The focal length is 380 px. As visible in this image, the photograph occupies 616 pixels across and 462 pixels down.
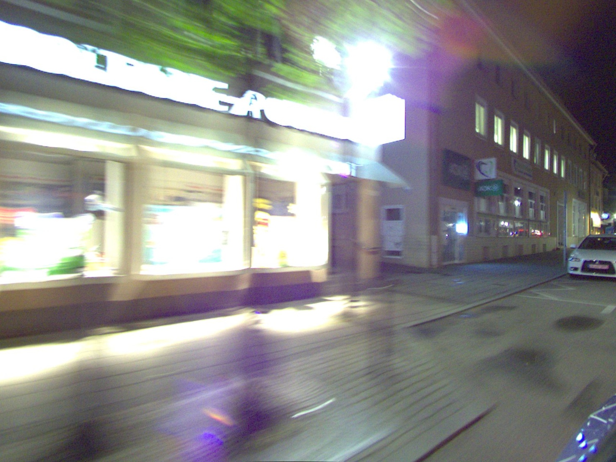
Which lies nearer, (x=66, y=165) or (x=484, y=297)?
(x=484, y=297)

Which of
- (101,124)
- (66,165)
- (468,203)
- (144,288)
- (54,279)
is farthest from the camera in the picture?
(468,203)

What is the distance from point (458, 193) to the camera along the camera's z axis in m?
16.9

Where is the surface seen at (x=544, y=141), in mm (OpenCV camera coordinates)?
(16724, -6132, 27547)

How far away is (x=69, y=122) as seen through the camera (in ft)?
17.3

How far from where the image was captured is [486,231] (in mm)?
18920

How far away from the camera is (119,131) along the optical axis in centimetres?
568

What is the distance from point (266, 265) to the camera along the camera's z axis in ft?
24.2

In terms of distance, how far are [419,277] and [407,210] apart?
15.0ft

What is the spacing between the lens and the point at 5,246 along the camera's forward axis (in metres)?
7.14

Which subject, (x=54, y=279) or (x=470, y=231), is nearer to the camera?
(x=54, y=279)

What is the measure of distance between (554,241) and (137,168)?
3178 centimetres

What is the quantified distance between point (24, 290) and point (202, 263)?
9.18 ft

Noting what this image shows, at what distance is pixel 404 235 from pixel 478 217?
5.19m

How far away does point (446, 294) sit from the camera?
892 cm

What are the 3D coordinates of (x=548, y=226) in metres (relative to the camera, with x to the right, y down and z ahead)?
(17.46, -0.35, 28.39)

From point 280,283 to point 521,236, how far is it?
67.6 feet

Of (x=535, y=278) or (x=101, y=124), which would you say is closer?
(x=101, y=124)

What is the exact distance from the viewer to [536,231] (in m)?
26.1

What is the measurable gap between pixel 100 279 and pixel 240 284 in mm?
2507

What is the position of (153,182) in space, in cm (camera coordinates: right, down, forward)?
(-241, -73, 588)

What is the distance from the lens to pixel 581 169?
37618 millimetres

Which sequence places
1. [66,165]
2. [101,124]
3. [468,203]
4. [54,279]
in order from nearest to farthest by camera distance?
[54,279]
[101,124]
[66,165]
[468,203]
